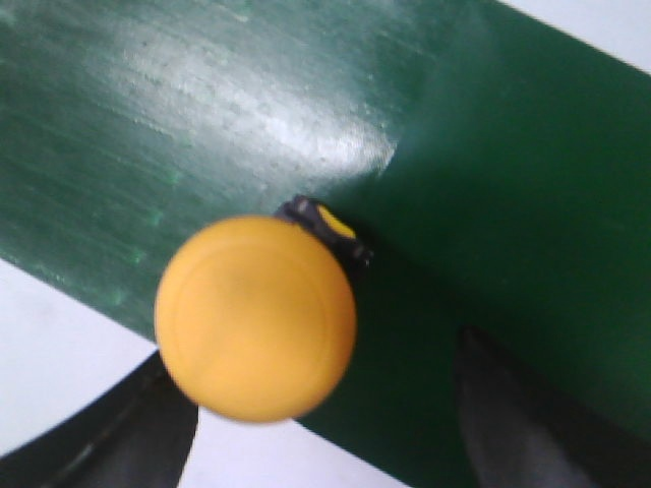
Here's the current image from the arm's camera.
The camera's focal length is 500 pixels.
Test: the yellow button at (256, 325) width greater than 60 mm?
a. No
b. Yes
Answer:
a
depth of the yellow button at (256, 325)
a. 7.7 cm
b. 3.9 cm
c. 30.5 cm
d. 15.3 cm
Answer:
a
